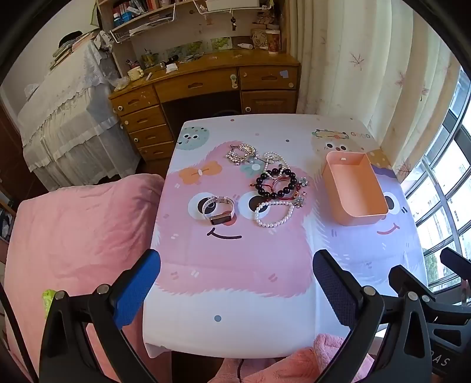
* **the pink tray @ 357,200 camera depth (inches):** 14.0
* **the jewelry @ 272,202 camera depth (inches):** 14.8
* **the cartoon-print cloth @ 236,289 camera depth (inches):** 11.7
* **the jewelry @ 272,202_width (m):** 0.076
